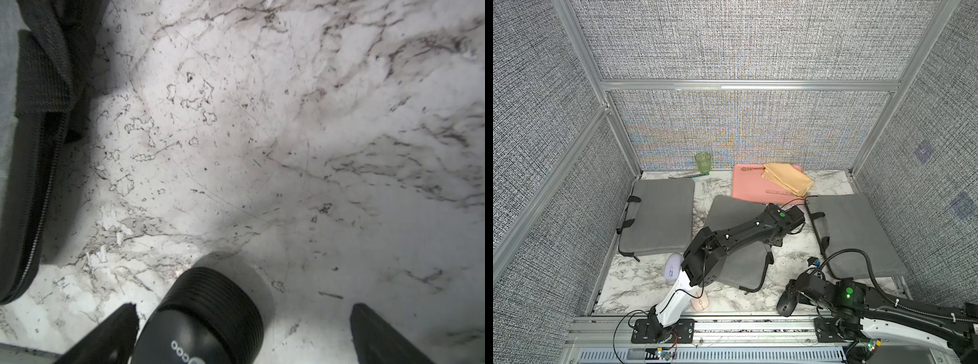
Q1. How should the TCP move vertically in its camera image, up or down, to point straight at the black mouse at (200, 341)?
A1. down

Q2. Where does the black mouse at (200, 341) sit, left or right, with respect to the gripper?
A2. left

